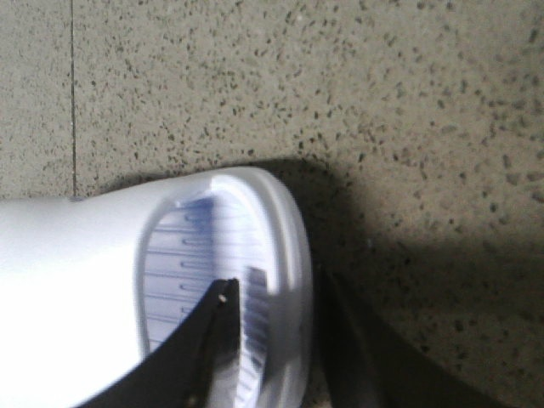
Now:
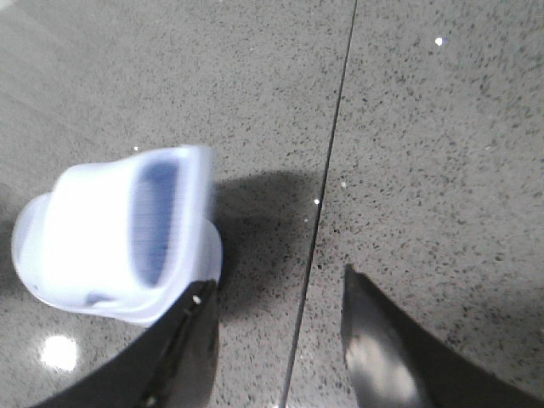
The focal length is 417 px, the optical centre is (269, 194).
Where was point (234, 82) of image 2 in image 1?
out of view
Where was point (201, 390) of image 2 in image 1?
on the gripper
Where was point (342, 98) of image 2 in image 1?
[75, 82]
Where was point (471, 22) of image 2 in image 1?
out of view
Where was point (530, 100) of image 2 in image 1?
[235, 59]
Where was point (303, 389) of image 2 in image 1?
out of view
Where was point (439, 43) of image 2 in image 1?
out of view
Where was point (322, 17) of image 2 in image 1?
out of view
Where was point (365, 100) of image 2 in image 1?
[93, 83]
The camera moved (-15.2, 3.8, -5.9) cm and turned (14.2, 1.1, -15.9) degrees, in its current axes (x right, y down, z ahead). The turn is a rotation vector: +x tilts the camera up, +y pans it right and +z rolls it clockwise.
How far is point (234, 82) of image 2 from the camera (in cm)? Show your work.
In image 1: out of view, so can't triangulate
Depth by eye ≈ 37.2 cm
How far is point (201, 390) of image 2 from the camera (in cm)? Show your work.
In image 1: it moves with the camera, so can't triangulate
Depth by eye ≈ 9.7 cm
